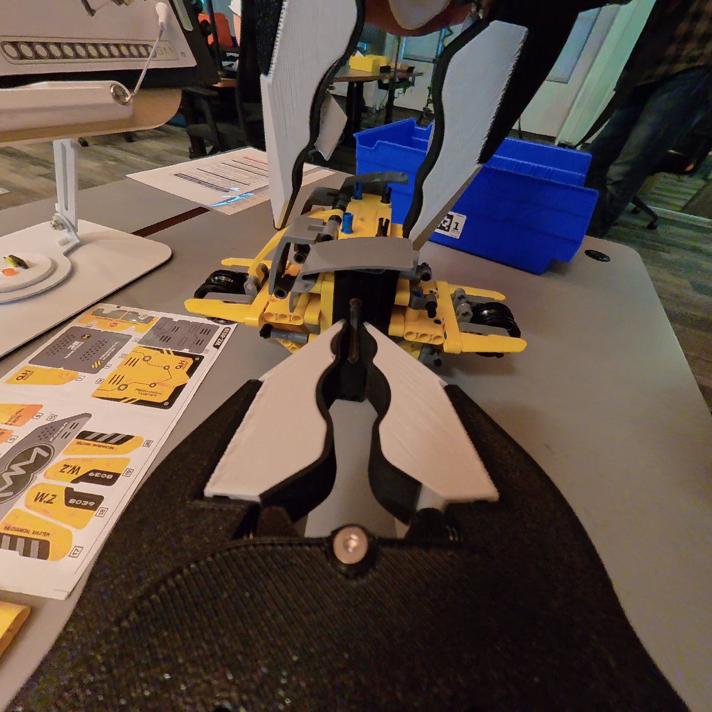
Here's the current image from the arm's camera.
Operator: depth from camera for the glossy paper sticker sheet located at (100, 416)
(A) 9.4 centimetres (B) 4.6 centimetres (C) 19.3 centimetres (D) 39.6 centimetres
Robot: C
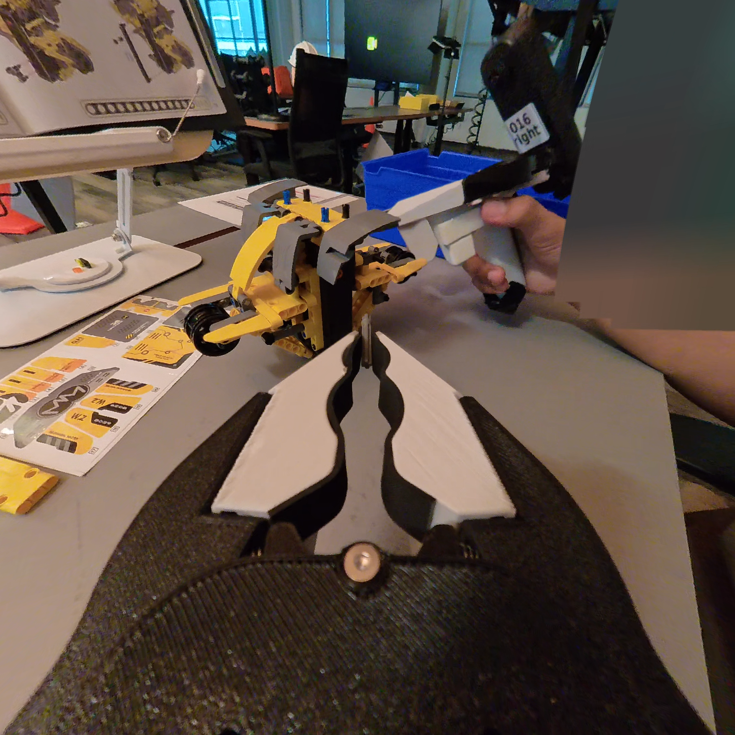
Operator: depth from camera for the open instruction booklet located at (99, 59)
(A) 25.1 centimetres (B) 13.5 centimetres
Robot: A
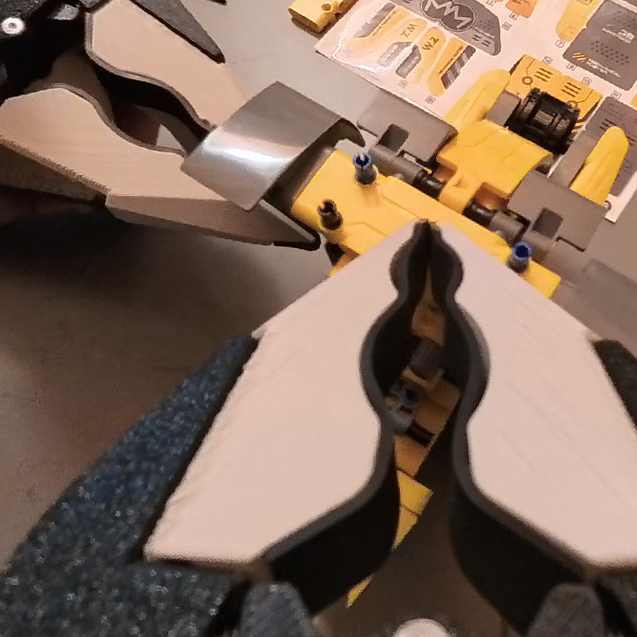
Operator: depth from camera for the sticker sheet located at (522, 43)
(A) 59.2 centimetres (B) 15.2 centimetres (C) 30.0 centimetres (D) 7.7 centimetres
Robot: C
